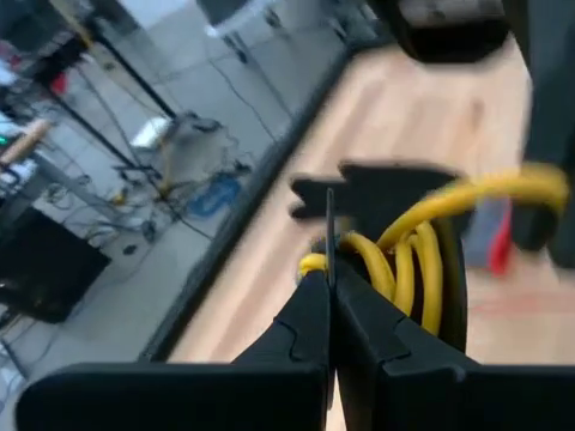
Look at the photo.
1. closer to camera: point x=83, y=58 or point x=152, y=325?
point x=152, y=325
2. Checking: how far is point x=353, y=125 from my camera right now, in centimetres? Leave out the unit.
47
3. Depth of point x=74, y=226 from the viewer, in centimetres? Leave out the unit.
250
